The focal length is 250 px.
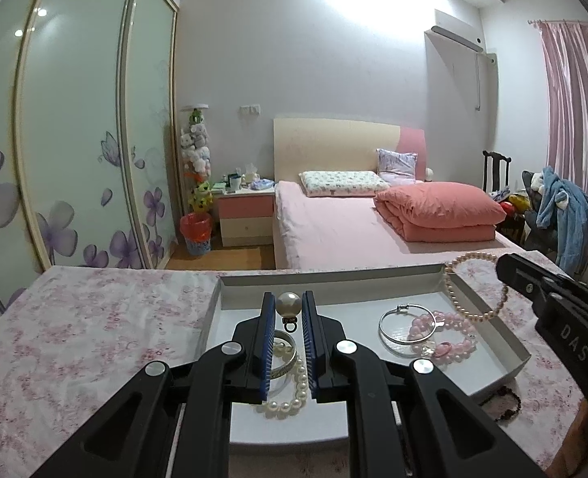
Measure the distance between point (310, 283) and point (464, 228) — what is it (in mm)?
1208

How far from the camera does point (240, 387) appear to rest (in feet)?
0.203

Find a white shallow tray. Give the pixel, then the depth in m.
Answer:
(330, 283), 0.318 m

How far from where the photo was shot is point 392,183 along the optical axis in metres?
1.925

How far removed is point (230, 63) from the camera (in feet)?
5.678

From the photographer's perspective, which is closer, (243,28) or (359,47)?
(243,28)

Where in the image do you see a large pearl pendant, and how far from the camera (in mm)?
(288, 304), 127 mm

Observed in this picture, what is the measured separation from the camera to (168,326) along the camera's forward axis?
25.9 centimetres

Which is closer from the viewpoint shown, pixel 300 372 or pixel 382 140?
pixel 300 372

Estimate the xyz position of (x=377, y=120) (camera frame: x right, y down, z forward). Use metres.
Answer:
(0.787, -1.100, 2.062)

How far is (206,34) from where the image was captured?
157.0cm

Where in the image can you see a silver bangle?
(387, 330)

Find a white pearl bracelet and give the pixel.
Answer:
(299, 395)

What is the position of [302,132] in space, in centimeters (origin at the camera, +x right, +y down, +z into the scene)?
(7.7, -90.9, 199.8)

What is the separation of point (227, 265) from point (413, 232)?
1.283 m

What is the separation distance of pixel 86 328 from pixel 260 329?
306 mm

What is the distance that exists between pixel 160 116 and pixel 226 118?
0.576 m

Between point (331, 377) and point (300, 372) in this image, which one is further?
point (300, 372)

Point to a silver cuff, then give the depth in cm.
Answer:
(285,365), 20.1 cm

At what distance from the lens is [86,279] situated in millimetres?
324

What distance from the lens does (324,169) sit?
2.124 meters

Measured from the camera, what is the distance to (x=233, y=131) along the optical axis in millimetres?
1980

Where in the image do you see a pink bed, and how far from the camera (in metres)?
(350, 225), 1.344 metres
